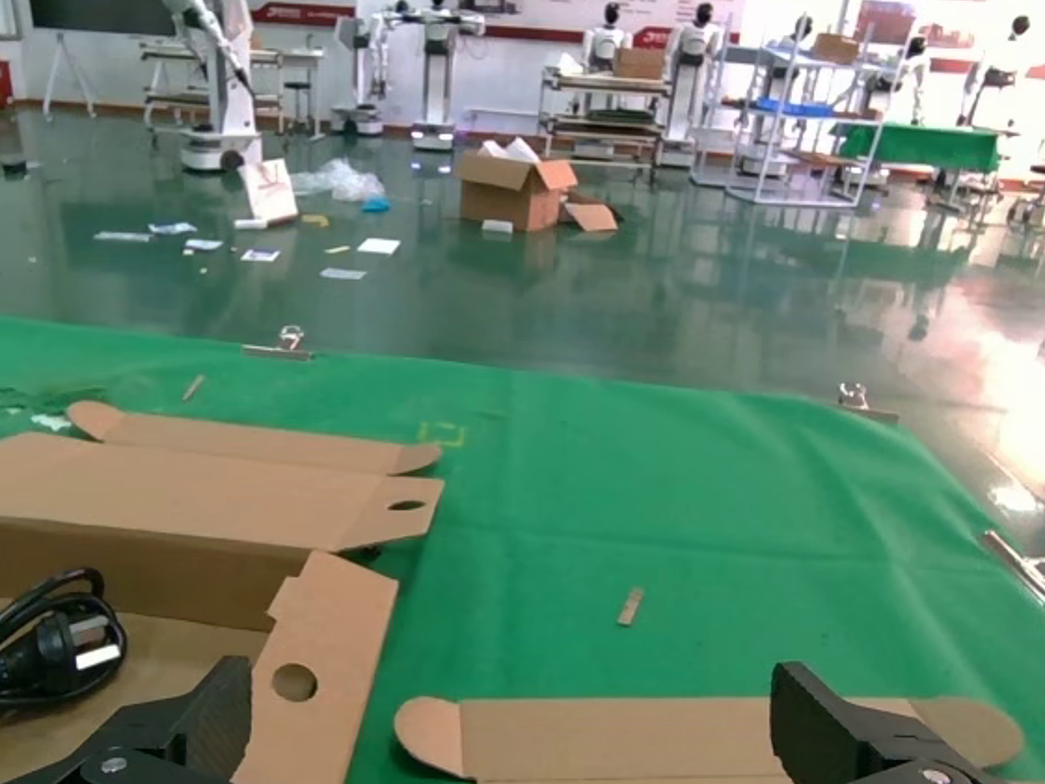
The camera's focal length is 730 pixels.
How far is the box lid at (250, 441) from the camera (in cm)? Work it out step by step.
Real size ≈ 29.9 cm
Opposite edges: (69, 418), (431, 465)
Apparent size = sqrt((431 - 69)^2 + (465 - 418)^2) = 365 px
Distance from the camera = focal length * real size / apparent size = 730 * 29.9 / 365 = 59.8 cm
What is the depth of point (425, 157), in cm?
557.0
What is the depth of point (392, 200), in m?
4.482
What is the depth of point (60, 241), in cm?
343.4
